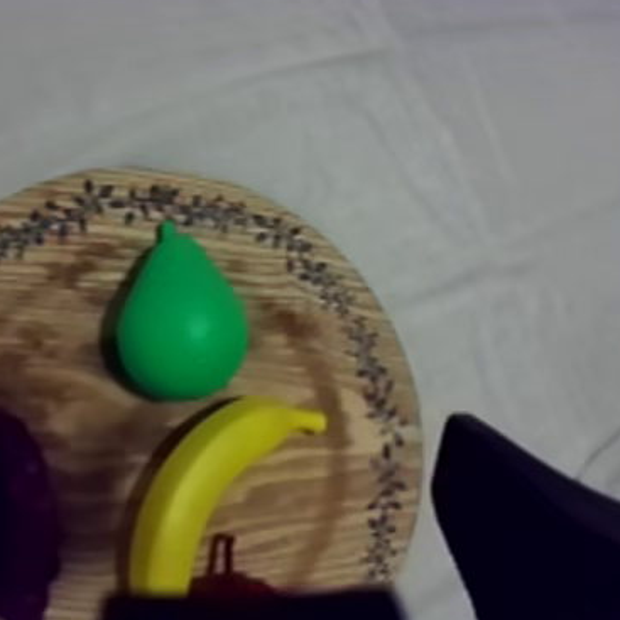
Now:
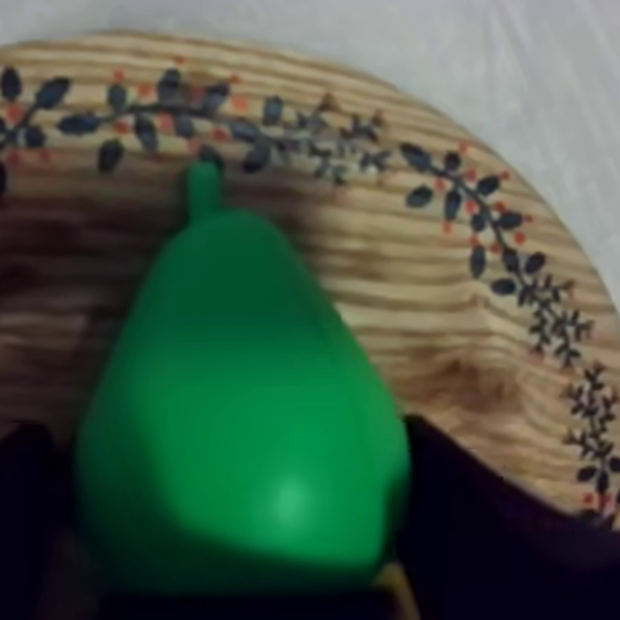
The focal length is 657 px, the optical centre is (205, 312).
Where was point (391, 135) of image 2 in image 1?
[248, 211]
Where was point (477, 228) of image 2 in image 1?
[289, 250]
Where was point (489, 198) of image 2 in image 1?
[295, 237]
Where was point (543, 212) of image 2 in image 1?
[324, 243]
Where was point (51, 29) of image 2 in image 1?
[101, 163]
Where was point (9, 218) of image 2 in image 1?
[87, 241]
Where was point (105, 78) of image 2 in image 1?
[127, 186]
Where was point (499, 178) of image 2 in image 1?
[299, 228]
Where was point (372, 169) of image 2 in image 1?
[239, 226]
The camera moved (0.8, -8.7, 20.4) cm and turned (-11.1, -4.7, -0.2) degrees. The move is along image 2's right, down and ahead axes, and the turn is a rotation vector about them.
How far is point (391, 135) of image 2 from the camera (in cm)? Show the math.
Match in image 1: (248, 211)
Lens distortion: too large to triangulate
Depth by eye ≈ 15.9 cm
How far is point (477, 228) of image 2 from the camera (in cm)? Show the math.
Match in image 1: (289, 250)
Lens distortion: too large to triangulate
Depth by eye ≈ 16.4 cm
